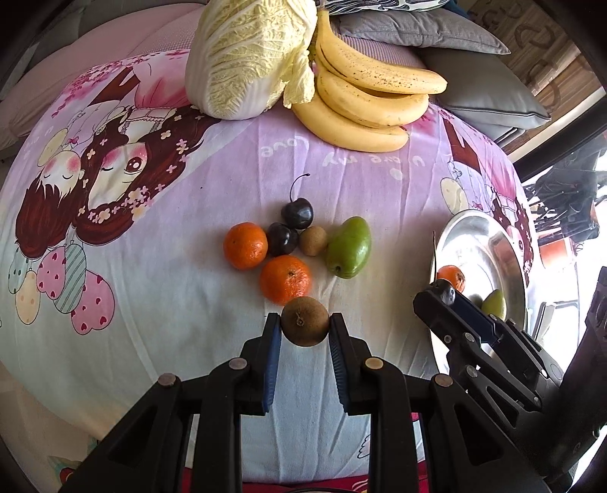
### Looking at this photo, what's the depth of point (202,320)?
177 millimeters

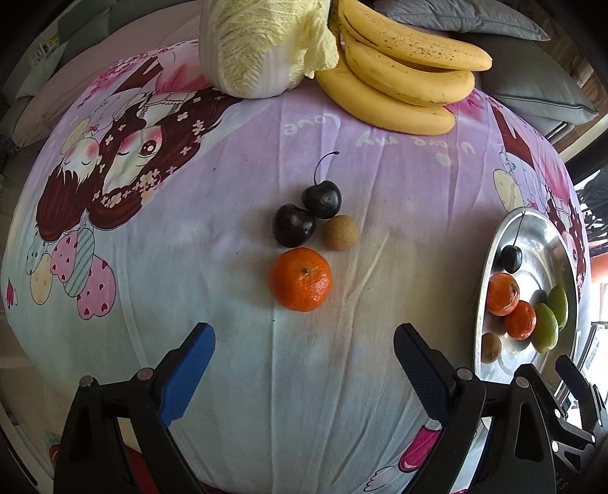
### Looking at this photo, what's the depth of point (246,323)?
156 millimeters

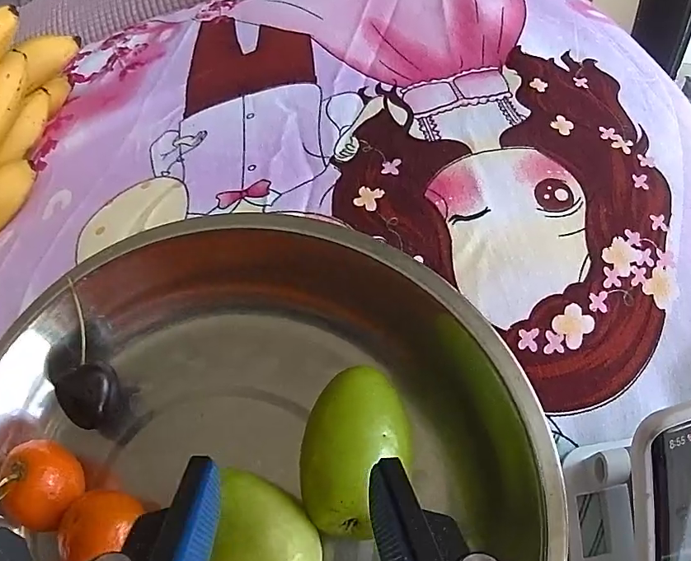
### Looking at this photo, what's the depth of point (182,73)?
303 millimeters

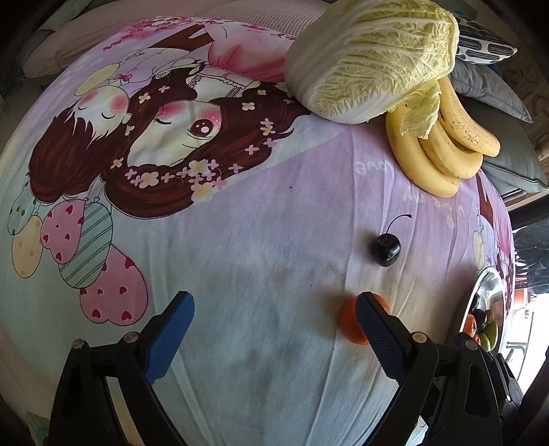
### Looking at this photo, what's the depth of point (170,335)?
79 millimeters

